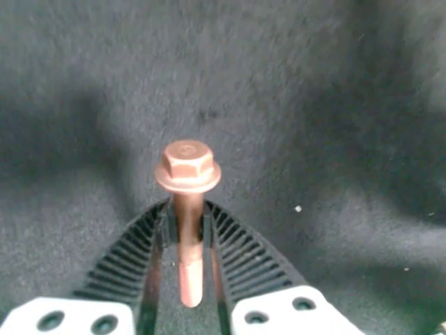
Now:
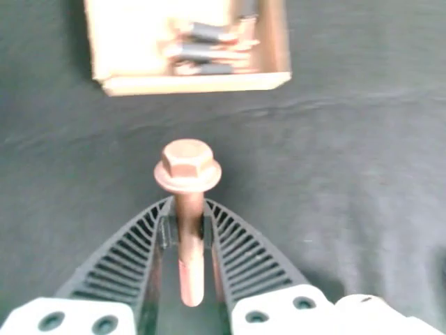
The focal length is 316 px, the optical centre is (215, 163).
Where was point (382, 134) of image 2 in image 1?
out of view
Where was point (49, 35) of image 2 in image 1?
out of view
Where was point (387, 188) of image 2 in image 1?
out of view
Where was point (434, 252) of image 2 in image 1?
out of view
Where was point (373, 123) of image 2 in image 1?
out of view
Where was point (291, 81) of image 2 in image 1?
out of view
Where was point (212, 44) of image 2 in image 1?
out of view
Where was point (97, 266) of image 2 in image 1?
on the gripper
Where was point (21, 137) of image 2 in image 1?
out of view
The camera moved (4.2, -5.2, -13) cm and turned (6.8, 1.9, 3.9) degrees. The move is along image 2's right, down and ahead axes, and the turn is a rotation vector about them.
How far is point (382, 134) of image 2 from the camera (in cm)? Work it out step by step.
Same point in image 1: out of view, so can't triangulate
Depth by eye ≈ 33.2 cm
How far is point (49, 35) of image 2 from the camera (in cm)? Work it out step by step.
Same point in image 1: out of view, so can't triangulate
Depth by eye ≈ 28.4 cm
